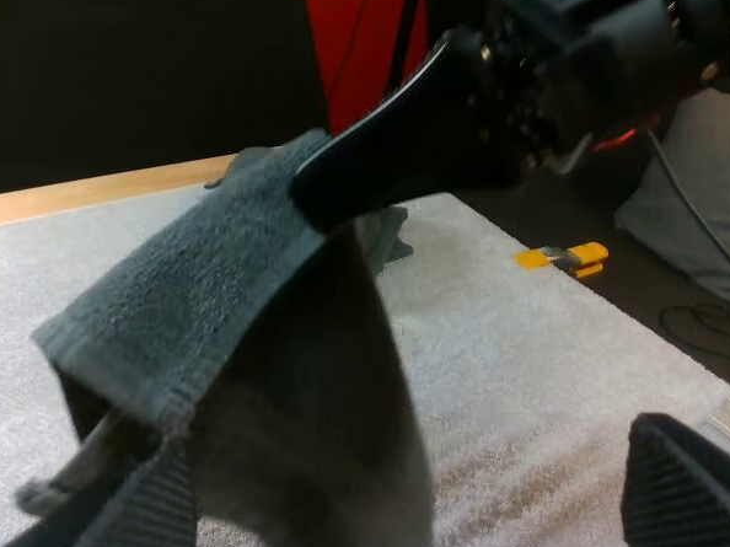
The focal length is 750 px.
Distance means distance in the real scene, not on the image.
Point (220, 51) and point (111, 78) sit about 7 inches from each other.
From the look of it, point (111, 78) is 42 inches from the camera.
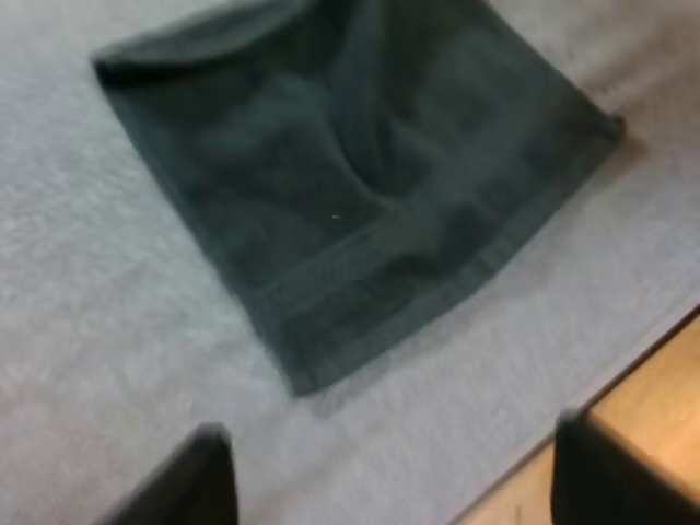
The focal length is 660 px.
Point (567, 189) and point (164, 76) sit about 10 inches from each other.
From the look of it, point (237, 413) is 14 inches from the camera.
